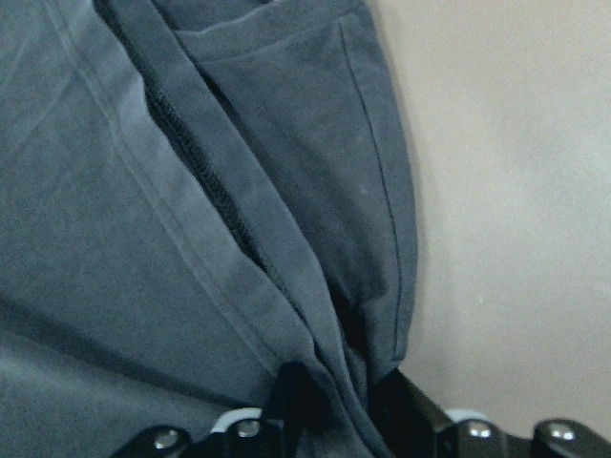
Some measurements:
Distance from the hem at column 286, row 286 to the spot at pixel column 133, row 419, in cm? approximately 7.8 centimetres
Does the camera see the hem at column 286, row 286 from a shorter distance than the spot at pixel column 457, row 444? no
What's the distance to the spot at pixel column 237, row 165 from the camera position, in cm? approximately 18.4 centimetres
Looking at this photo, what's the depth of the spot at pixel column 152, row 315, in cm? approximately 17.8 centimetres
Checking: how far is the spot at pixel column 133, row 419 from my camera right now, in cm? approximately 16.9 centimetres
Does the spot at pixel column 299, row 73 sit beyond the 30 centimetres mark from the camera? no
